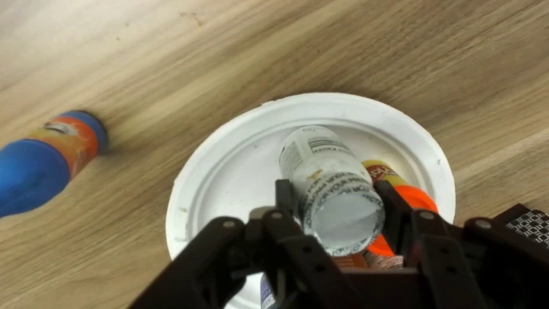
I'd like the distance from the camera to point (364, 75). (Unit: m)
0.210 m.
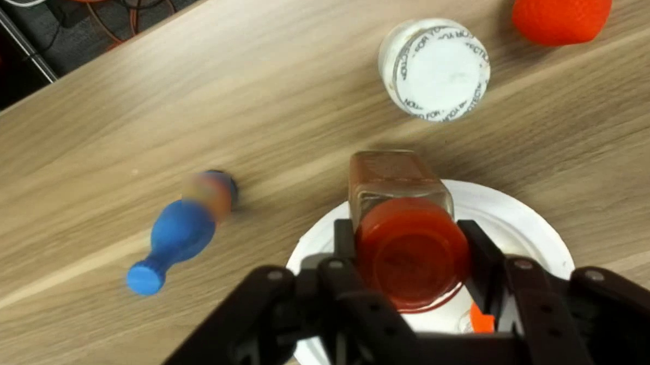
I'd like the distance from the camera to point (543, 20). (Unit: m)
0.199 m.
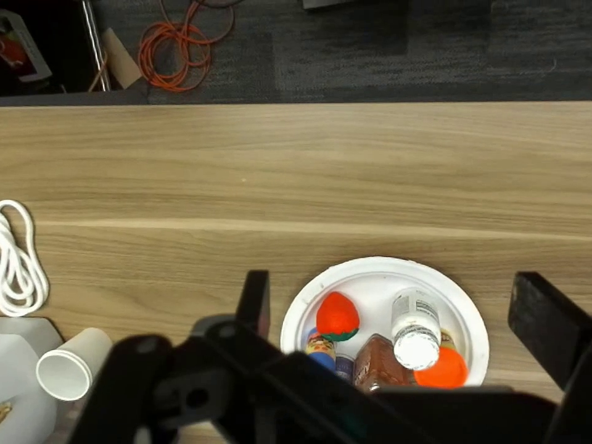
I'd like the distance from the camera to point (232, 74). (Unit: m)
1.505 m.
